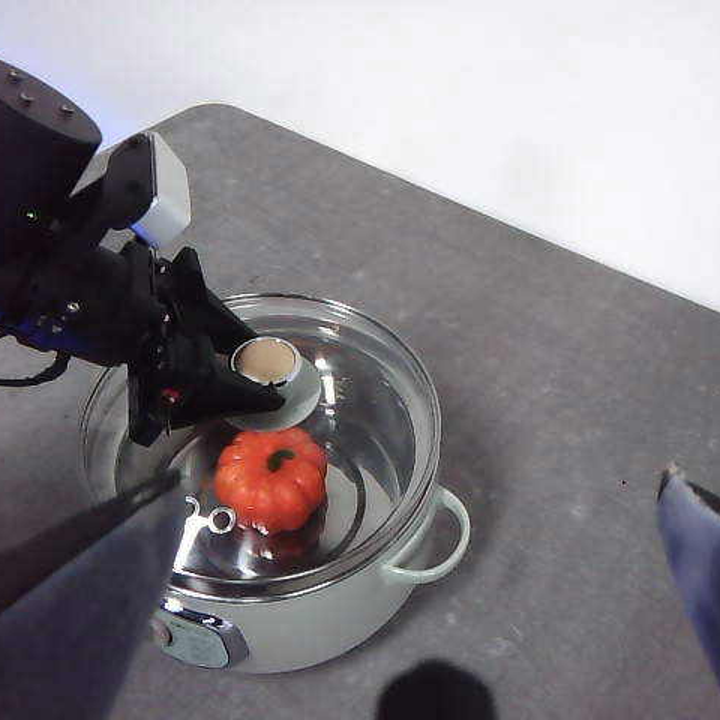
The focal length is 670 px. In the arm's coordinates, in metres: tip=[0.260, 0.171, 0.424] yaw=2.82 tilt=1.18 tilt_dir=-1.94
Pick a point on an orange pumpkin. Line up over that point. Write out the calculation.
Orange pumpkin: pixel (270, 477)
Spot straight below the gripper: below the picture
Gap right in the picture ≈ -0.073 m
Gap up in the picture ≈ 0.203 m
Picture right, in the arm's axes = (cos(yaw), sin(yaw)) = (cos(2.82), sin(2.82)) = (-0.949, 0.316)
Picture up, in the arm's axes = (-sin(yaw), cos(yaw)) = (-0.316, -0.949)
Move = gap right * picture right + gap up * picture up = -0.073 * (-0.949, 0.316) + 0.203 * (-0.316, -0.949) = (0.005, -0.216) m
Target = tip + move = (0.260, 0.171) + (0.005, -0.216) = (0.265, -0.045) m
Distance to move = sqrt(0.005^2 + (-0.216)^2) = 0.216 m
Lined up before the move (within 0.02 m)? 0.216 >= 0.02, so no
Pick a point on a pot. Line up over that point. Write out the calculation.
Pot: pixel (308, 617)
Spot straight below the gripper: below the picture
Gap right in the picture ≈ -0.034 m
Gap up in the picture ≈ 0.110 m
Picture right, in the arm's axes = (cos(yaw), sin(yaw)) = (cos(2.82), sin(2.82)) = (-0.949, 0.316)
Picture up, in the arm's axes = (-sin(yaw), cos(yaw)) = (-0.316, -0.949)
Move = gap right * picture right + gap up * picture up = -0.034 * (-0.949, 0.316) + 0.110 * (-0.316, -0.949) = (-0.002, -0.115) m
Target = tip + move = (0.260, 0.171) + (-0.002, -0.115) = (0.258, 0.056) m
Distance to move = sqrt((-0.002)^2 + (-0.115)^2) = 0.115 m
Lined up before the move (within 0.02 m)? 0.115 >= 0.02, so no
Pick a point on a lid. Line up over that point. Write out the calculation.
Lid: pixel (368, 390)
Spot straight below the gripper: below the picture
Gap right in the picture ≈ -0.011 m
Gap up in the picture ≈ 0.293 m
Picture right, in the arm's axes = (cos(yaw), sin(yaw)) = (cos(2.82), sin(2.82)) = (-0.949, 0.316)
Picture up, in the arm's axes = (-sin(yaw), cos(yaw)) = (-0.316, -0.949)
Move = gap right * picture right + gap up * picture up = -0.011 * (-0.949, 0.316) + 0.293 * (-0.316, -0.949) = (-0.082, -0.282) m
Target = tip + move = (0.260, 0.171) + (-0.082, -0.282) = (0.178, -0.111) m
Distance to move = sqrt((-0.082)^2 + (-0.282)^2) = 0.294 m
Lined up before the move (within 0.02 m)? 0.294 >= 0.02, so no
